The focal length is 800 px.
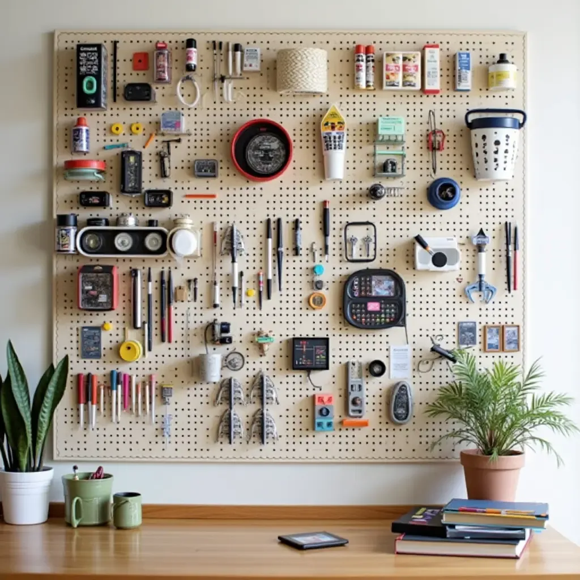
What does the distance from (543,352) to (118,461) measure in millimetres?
1397

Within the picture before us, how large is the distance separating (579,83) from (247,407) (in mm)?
1485

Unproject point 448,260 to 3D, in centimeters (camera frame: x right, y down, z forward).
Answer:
(50, -9, 251)

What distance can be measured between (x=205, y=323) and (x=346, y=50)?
3.20ft

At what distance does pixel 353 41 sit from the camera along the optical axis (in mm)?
2527

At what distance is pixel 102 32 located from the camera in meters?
2.53

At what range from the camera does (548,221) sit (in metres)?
2.56

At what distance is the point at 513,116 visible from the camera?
2.53m

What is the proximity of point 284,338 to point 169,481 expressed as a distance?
22.9 inches

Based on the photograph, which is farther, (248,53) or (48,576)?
(248,53)

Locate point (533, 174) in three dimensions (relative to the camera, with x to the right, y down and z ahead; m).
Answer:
(0.78, -0.37, 2.55)

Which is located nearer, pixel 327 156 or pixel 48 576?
pixel 48 576

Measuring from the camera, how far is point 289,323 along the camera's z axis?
2.52 m

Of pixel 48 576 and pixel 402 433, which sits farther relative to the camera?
pixel 402 433

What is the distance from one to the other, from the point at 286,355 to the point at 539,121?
43.4 inches

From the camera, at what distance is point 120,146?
2535 mm

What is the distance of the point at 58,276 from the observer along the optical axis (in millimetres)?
2531

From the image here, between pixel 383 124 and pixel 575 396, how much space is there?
1.06m

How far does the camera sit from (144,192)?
253 cm

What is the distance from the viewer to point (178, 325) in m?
2.53

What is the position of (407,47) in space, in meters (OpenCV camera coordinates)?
(0.37, -0.77, 2.53)
